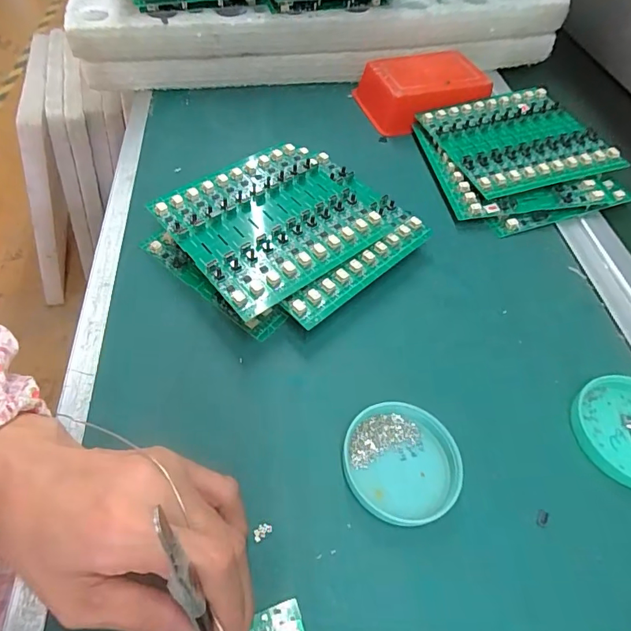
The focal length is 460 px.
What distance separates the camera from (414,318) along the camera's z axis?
1.131 feet

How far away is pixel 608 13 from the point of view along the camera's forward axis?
507mm

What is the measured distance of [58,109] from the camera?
0.792m

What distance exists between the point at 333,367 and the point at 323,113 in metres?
0.312

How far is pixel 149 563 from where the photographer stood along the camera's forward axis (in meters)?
0.187

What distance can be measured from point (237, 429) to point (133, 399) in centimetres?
6.9

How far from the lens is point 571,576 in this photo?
268 millimetres

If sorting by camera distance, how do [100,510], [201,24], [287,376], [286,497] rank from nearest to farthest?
1. [100,510]
2. [286,497]
3. [287,376]
4. [201,24]

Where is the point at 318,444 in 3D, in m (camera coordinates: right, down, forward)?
(0.000, 0.075, 0.286)

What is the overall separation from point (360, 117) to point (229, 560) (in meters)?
0.439

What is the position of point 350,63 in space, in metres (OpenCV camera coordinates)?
(0.040, -0.293, 0.510)

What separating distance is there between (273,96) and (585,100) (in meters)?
0.382

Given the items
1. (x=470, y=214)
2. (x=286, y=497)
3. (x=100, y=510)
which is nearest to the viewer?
(x=100, y=510)

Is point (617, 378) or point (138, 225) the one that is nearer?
point (617, 378)

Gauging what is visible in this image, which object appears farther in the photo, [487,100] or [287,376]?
[487,100]

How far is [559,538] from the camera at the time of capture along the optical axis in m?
0.277

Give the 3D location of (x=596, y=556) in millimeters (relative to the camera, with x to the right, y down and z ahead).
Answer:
(147, 126, 275)

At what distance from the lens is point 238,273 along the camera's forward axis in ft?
1.030

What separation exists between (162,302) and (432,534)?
226mm

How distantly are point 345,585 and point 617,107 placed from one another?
0.603 metres

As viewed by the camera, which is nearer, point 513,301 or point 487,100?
point 513,301

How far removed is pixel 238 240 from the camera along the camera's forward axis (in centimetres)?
33.2

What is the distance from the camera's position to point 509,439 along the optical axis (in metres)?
0.302
